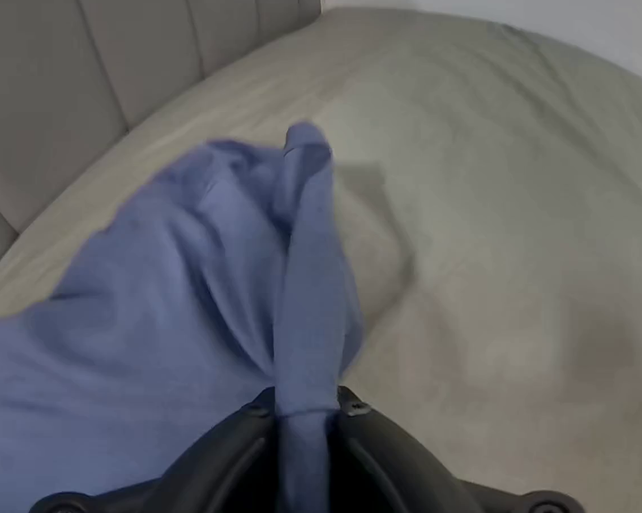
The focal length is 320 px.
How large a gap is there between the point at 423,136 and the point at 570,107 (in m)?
0.267

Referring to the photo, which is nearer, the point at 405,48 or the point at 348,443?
the point at 348,443

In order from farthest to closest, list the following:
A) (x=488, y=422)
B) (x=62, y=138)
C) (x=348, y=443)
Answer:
(x=62, y=138) > (x=488, y=422) > (x=348, y=443)

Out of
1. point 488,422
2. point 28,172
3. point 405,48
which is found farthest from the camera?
point 405,48

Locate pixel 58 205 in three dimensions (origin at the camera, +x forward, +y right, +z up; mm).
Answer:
(257, -271, 54)

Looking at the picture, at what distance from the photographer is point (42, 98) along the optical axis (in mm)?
204

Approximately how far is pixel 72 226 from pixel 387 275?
269mm

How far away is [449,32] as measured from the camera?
0.539 meters

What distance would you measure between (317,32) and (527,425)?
690mm

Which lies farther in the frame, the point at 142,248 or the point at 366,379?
the point at 142,248

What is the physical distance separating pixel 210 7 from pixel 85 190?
0.321 m

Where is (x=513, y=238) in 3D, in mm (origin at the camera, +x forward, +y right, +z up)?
(191, 128, 12)

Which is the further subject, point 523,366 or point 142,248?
point 142,248

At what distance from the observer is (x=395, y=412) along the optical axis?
0.445 ft

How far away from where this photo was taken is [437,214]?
207 mm

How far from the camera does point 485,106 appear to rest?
1.003 ft

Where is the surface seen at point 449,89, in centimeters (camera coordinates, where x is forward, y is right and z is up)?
(33.4, 15.6, 20.0)

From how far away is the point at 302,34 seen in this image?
0.542 m

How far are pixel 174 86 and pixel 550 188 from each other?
1.459ft

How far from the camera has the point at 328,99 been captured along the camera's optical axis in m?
0.324

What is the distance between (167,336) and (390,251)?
0.137m

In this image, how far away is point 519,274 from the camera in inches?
6.84

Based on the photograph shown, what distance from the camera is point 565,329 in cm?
14.8
